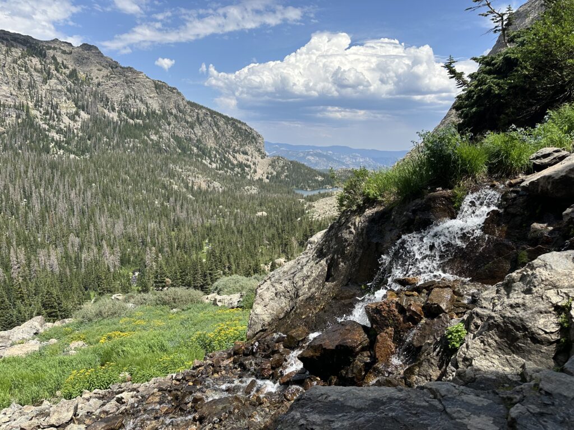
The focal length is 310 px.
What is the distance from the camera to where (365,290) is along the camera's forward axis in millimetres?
9195

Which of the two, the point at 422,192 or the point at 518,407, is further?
the point at 422,192

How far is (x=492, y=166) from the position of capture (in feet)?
28.5

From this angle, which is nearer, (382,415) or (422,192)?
(382,415)

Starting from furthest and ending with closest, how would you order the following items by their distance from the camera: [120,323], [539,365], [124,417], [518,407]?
[120,323] > [124,417] > [539,365] > [518,407]

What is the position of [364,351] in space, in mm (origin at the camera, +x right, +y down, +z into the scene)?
(1635, 2875, 6496)

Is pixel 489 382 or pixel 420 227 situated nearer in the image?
pixel 489 382

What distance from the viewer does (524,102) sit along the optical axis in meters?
12.7

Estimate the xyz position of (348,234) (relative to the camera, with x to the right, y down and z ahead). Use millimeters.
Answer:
(2182, 701, 10867)

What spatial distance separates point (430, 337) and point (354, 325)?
1917 millimetres

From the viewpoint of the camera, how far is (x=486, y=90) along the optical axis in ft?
46.8

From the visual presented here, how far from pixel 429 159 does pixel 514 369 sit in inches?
263

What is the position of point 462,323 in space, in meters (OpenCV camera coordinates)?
(2.91, 1.81, 5.12)

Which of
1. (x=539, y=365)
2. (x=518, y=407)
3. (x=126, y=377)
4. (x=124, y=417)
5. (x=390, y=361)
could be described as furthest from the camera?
(x=126, y=377)

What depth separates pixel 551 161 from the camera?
764 centimetres

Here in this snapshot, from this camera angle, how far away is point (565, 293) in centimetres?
421

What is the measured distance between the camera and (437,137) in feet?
30.0

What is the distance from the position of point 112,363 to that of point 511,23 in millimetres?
31679

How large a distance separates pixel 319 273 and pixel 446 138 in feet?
20.2

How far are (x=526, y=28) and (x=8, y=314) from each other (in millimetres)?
93020

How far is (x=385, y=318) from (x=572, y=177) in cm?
458

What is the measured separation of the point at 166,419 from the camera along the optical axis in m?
7.74

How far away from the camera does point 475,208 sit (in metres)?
7.88
